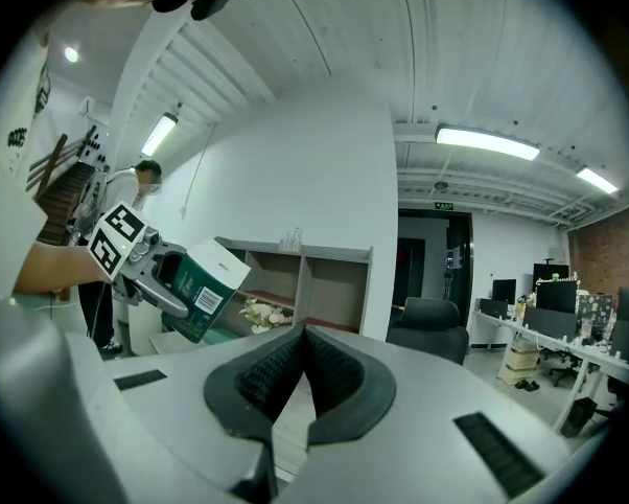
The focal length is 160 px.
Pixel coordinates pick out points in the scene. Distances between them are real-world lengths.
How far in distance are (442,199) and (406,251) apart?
152.7cm

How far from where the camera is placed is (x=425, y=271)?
3.39 m

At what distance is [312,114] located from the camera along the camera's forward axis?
91.9 cm

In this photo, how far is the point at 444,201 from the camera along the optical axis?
2.34 m

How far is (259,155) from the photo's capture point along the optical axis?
1.05m

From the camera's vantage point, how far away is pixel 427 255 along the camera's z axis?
3405 millimetres

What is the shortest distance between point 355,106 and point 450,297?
13.563 feet

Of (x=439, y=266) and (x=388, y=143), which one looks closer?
(x=388, y=143)

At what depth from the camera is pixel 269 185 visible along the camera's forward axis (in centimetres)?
95.1

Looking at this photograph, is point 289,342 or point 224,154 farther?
point 224,154

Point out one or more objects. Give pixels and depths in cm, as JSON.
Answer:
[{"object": "shelf", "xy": [308, 274], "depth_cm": 68.9}, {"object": "pack", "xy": [199, 282], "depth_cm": 17.5}]

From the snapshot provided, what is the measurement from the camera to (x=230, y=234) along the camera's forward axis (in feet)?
3.36

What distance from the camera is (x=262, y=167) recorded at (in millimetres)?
1007

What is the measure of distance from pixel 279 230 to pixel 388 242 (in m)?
0.56

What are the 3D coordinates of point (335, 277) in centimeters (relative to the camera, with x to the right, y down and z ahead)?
(9.6, 11.5, 70.0)

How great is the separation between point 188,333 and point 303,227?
0.68 metres

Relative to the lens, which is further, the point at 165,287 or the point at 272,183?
the point at 272,183

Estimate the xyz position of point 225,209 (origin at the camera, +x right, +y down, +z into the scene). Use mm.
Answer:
(-694, -330, 1099)
